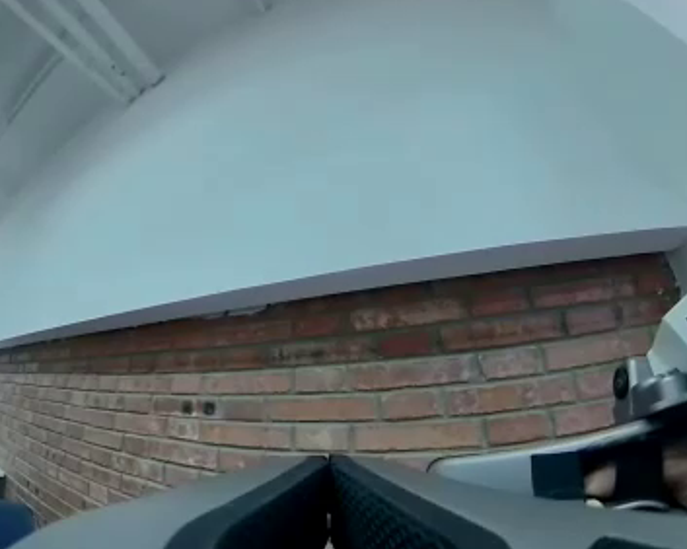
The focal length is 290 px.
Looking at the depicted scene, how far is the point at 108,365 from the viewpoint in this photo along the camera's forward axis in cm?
76.2

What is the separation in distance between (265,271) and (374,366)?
0.286 metres

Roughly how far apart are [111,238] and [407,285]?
90.3 cm

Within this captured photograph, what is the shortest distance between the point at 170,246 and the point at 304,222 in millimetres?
372

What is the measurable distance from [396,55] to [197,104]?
73.5 cm

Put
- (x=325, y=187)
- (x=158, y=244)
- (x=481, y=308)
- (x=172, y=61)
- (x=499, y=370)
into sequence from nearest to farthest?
(x=499, y=370)
(x=481, y=308)
(x=325, y=187)
(x=158, y=244)
(x=172, y=61)

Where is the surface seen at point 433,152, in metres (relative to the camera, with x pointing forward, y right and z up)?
(0.580, 0.182, 0.250)

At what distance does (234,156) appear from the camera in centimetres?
75.6

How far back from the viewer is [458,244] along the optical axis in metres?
0.481

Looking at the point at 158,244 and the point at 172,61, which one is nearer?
the point at 158,244

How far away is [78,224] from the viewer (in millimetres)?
930

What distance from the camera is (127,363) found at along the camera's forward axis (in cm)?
73.9

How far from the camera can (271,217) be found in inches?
24.29

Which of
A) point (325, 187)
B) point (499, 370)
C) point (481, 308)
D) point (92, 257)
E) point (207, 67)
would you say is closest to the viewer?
point (499, 370)

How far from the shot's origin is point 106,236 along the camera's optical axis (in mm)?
812

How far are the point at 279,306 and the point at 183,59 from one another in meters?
1.647

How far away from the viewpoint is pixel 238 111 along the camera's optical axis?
864mm

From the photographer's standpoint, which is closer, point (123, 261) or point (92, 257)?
point (123, 261)

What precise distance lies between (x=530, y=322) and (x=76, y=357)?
141.2 cm

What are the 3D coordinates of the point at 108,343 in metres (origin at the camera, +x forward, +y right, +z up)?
(0.799, -0.790, -0.213)

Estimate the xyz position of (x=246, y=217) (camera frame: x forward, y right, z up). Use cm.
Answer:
(63.9, -21.6, 13.2)

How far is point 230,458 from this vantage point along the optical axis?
544mm
